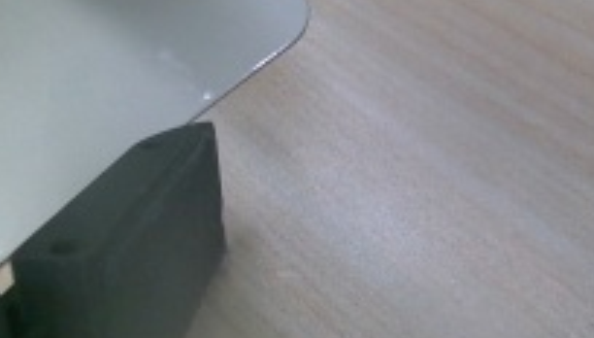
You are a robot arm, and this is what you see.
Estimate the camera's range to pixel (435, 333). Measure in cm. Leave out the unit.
10

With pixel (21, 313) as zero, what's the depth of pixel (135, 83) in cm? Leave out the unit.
6

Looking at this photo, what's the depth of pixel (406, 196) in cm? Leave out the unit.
11

